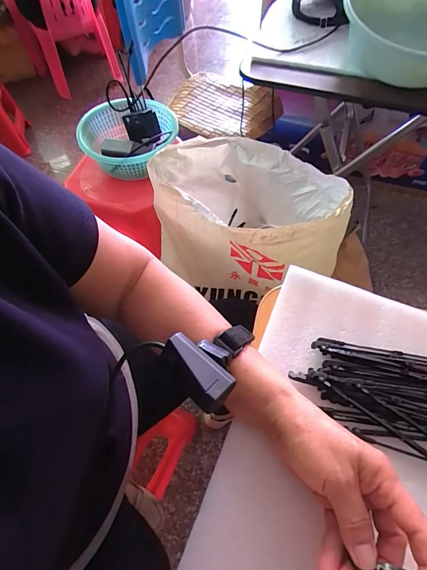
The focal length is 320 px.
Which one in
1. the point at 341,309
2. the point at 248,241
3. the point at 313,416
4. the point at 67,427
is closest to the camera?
the point at 67,427

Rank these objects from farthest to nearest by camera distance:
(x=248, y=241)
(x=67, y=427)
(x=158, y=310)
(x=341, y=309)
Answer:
(x=248, y=241) > (x=341, y=309) > (x=158, y=310) > (x=67, y=427)

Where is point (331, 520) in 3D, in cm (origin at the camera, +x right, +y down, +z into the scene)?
(9.4, 18.8, 25.7)

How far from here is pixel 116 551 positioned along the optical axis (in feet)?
1.949

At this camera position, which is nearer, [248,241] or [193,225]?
[248,241]

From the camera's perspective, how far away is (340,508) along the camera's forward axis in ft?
0.769

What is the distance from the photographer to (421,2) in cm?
64.9

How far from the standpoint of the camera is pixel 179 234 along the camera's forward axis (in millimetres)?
665

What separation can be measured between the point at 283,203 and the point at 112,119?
0.541 m

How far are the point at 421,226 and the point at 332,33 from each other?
946mm

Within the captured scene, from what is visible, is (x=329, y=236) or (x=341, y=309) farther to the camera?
(x=329, y=236)

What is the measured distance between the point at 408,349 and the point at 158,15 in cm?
118.5

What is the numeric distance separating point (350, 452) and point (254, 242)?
36.0 cm

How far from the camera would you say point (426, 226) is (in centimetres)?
137.4

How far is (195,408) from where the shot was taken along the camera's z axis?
100.7cm

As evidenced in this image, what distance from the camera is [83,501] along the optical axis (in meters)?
0.271

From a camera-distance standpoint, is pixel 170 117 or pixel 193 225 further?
pixel 170 117

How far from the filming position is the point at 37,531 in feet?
0.712

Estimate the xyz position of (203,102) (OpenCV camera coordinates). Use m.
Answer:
(-0.036, -0.632, 1.112)

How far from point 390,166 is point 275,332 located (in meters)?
1.317

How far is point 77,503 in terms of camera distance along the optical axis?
10.17 inches

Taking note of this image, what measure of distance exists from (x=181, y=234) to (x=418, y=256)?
106.9 cm

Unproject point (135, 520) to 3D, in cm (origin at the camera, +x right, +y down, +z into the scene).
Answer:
(-15.4, 46.4, 63.1)
